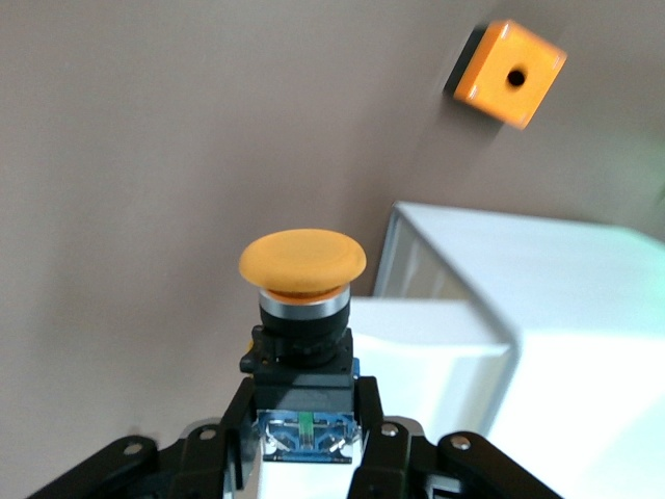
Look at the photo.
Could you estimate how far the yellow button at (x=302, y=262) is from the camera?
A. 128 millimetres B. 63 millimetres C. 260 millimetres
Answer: A.
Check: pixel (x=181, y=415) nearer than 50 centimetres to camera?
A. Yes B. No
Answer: B.
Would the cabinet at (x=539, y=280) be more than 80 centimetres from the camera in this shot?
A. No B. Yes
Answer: A.
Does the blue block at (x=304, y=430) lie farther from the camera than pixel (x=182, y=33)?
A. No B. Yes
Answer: A.
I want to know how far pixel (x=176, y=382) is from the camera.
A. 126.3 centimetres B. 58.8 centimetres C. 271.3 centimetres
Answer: B.
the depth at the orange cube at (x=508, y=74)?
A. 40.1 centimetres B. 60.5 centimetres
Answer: A.
